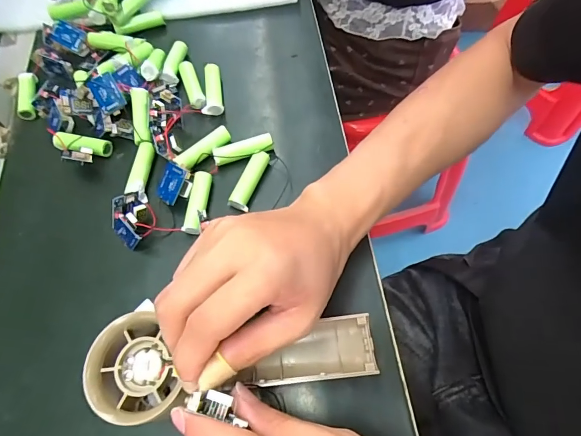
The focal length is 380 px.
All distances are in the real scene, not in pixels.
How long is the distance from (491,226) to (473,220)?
2.7cm

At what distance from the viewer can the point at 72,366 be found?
0.265 meters

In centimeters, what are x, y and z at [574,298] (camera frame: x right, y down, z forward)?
(21.6, 6.1, 28.9)

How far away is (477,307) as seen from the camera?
36.6 centimetres

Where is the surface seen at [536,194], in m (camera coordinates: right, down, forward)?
(0.323, -0.030, 0.497)

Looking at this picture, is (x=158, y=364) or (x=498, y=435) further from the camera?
(x=498, y=435)

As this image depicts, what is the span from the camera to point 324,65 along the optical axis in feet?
1.184

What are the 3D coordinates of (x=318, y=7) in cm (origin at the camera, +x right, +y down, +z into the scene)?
(4.6, -33.9, 60.9)

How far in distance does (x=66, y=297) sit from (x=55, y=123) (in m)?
0.158

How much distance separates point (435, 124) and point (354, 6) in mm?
361

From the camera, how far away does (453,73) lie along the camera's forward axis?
301mm

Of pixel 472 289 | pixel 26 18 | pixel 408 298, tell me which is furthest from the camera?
pixel 26 18

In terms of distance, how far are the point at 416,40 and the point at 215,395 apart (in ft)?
1.787

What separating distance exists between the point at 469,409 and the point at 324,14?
570 mm

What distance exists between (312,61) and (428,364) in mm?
324

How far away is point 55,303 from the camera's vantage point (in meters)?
0.288

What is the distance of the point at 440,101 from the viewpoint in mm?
287

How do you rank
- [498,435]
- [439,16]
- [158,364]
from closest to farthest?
[158,364]
[498,435]
[439,16]

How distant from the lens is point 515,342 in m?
0.319

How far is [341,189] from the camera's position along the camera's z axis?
25.7 cm

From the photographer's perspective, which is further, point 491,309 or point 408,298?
point 408,298

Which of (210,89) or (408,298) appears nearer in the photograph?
(210,89)

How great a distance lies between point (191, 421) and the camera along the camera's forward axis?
0.575 feet
